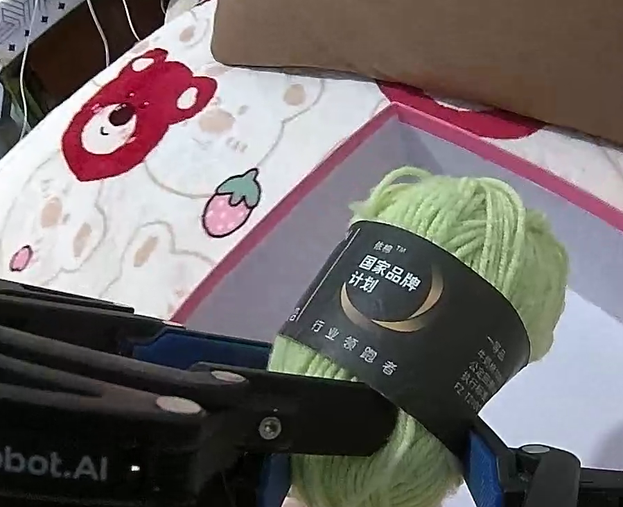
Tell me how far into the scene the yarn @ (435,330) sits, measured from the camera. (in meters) About 0.115 m from the camera.
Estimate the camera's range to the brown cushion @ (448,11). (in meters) Around 0.385 m.
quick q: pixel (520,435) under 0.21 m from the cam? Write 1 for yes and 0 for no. 0
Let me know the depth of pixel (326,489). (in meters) The depth is 0.115 m.
